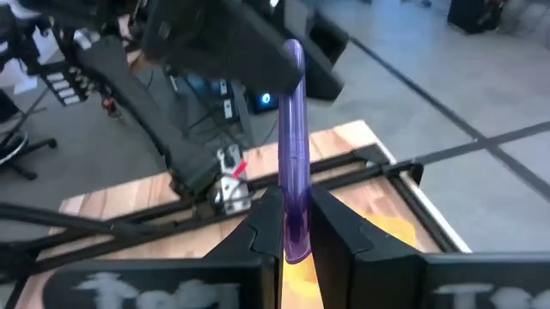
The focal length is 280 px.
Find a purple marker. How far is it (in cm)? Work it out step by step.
Position in the image: (293, 129)
Edge pixels: (293, 39), (295, 263)
Apparent size = sqrt((295 - 293)^2 + (263 - 39)^2) = 224 px
Real size: about 9.0 cm
Distance from the camera = focal length * real size / apparent size = 280 * 9.0 / 224 = 11.2 cm
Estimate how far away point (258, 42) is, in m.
0.112
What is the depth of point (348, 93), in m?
2.345
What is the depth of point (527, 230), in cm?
127.7
